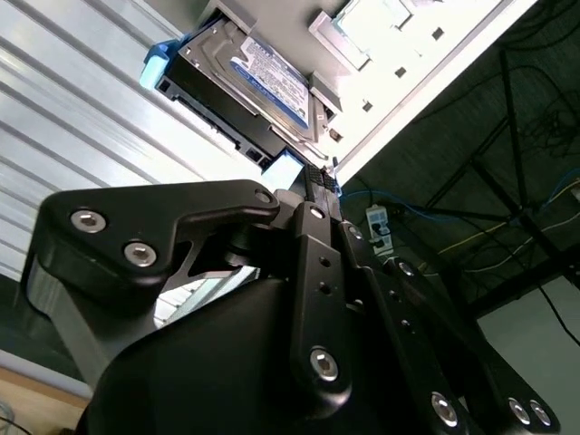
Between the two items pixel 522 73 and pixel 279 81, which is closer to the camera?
pixel 279 81

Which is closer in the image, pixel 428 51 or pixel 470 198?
pixel 428 51

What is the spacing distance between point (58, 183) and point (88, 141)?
0.07 metres

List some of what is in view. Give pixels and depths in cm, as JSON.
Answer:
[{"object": "disk", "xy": [272, 78], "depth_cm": 23.4}]

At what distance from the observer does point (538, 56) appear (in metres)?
1.06

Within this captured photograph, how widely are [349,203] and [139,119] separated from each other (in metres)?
1.09

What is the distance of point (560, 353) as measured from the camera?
1.16m

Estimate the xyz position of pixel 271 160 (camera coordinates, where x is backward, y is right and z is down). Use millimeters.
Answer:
(-193, -9, -29)

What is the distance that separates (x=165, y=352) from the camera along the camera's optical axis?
2.40 inches

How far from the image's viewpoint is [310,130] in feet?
0.72

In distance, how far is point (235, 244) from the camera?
11.0cm

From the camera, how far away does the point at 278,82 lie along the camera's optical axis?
0.779 feet

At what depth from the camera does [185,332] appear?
0.218 ft

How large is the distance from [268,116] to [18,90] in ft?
0.94

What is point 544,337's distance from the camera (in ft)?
4.00

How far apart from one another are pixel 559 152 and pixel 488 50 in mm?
470

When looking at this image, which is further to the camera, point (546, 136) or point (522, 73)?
point (546, 136)

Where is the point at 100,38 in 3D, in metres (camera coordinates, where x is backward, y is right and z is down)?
(-0.302, -0.161, -0.151)
